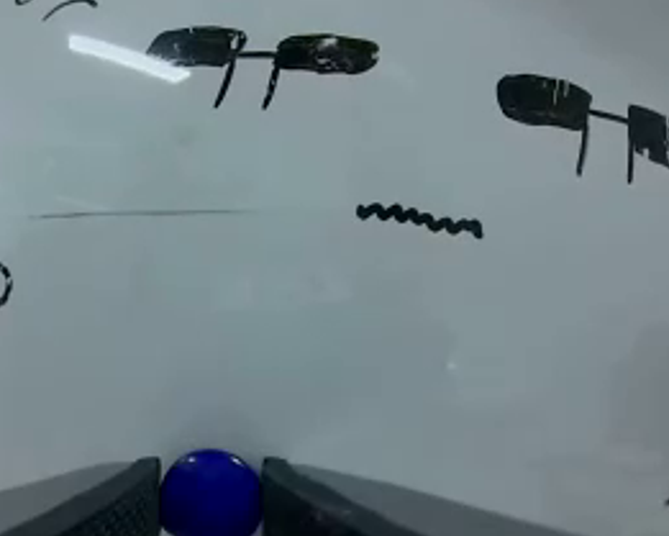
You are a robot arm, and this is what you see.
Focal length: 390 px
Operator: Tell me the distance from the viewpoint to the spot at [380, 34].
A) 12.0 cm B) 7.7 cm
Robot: A
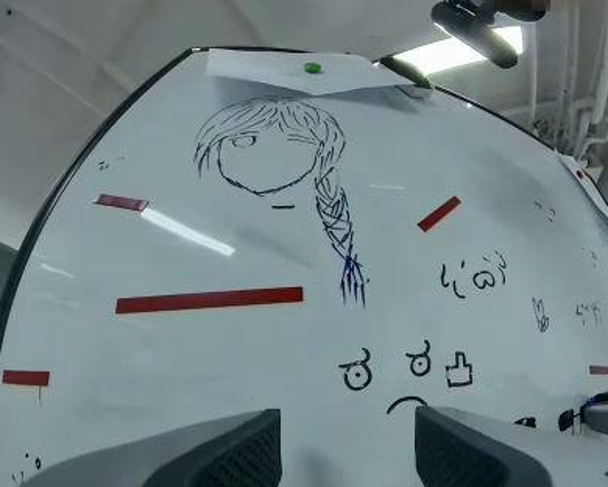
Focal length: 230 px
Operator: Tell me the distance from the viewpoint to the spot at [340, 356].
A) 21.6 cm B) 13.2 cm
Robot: B
